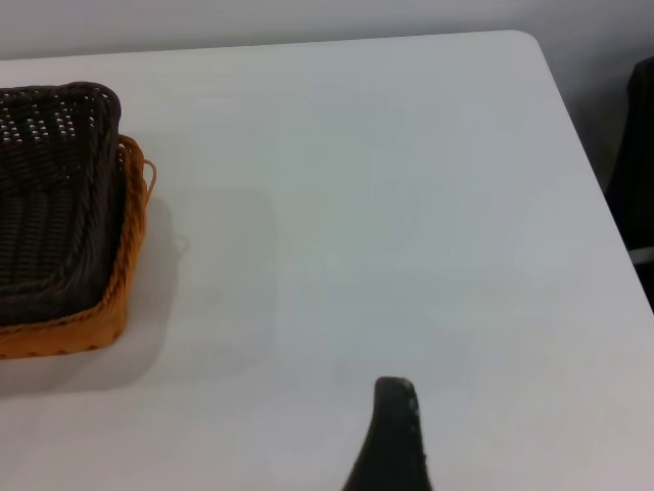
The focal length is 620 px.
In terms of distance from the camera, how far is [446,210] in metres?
0.595

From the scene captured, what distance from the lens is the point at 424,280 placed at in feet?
1.814

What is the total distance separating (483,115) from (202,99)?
0.303 m

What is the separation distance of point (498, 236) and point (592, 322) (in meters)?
0.109

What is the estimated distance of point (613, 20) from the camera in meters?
0.797

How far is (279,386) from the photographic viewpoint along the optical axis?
50.1 cm

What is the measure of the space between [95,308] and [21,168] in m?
0.209

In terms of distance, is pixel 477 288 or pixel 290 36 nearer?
pixel 477 288

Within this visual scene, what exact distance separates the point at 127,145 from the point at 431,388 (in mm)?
464

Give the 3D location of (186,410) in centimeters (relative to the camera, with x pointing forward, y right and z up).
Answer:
(49.1, -10.6, -12.6)

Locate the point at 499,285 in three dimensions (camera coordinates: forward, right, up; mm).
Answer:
(549, 156, -31)

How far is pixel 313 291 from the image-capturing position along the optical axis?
54.9 centimetres

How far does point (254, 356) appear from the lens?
516 mm

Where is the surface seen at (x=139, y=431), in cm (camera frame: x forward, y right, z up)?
(48.3, -14.0, -13.9)

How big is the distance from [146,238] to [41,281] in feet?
0.607

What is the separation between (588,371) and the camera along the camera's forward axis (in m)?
0.503

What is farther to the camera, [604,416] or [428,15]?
[428,15]

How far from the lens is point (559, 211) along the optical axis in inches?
23.33

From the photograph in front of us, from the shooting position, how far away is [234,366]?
511 mm

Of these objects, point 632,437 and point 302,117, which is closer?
point 632,437

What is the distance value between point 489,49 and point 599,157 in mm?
401
